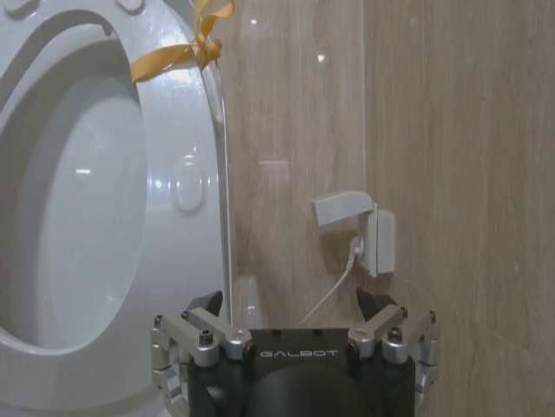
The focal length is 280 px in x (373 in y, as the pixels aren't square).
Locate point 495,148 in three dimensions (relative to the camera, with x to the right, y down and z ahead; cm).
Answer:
(20.2, -4.7, 26.3)

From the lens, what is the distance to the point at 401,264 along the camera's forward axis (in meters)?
0.462

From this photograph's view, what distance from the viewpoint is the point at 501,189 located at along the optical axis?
25.8cm

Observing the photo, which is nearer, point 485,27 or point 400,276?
point 485,27

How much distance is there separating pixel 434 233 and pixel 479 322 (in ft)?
0.335

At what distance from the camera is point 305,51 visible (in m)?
0.698

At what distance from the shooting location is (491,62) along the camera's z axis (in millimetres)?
268

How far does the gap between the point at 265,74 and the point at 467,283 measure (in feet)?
1.803

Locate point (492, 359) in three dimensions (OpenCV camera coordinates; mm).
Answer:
(208, 106, 275)

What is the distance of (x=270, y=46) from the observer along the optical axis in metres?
0.690

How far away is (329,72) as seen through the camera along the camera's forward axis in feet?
2.301

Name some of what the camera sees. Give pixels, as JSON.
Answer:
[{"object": "lid", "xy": [187, 173]}]

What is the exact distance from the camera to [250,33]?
2.253 feet

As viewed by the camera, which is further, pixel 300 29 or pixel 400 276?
pixel 300 29

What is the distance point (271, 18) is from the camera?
692 mm

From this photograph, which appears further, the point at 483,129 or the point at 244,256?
the point at 244,256

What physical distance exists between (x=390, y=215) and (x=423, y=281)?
0.128 meters

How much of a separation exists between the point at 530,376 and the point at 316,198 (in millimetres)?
483
